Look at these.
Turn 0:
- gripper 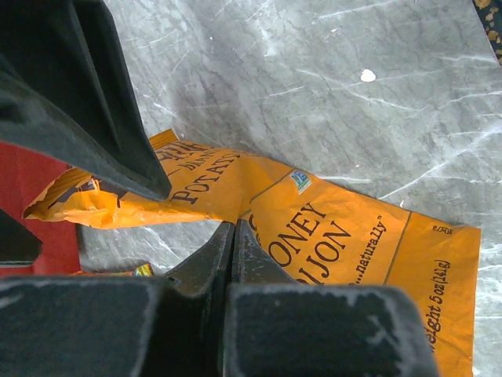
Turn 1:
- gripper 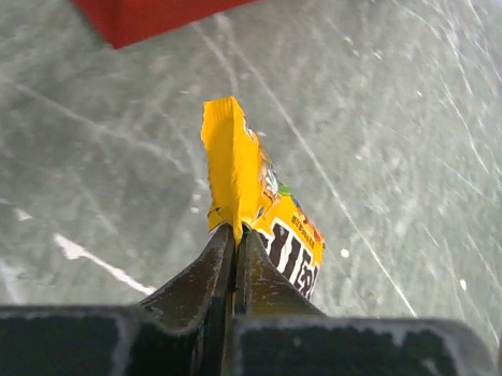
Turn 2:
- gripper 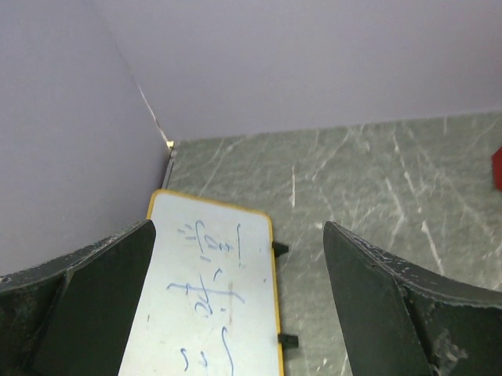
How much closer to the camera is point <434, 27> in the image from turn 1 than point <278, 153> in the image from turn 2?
171 mm.

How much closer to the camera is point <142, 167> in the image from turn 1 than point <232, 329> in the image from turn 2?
97 mm.

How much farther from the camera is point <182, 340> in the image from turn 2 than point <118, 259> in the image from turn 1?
86 mm.

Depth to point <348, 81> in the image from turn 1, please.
432 mm.

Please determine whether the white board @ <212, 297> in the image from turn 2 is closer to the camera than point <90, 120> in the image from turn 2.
Yes.

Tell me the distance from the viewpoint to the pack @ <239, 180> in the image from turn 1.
135 mm.

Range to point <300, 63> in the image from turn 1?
407 mm.

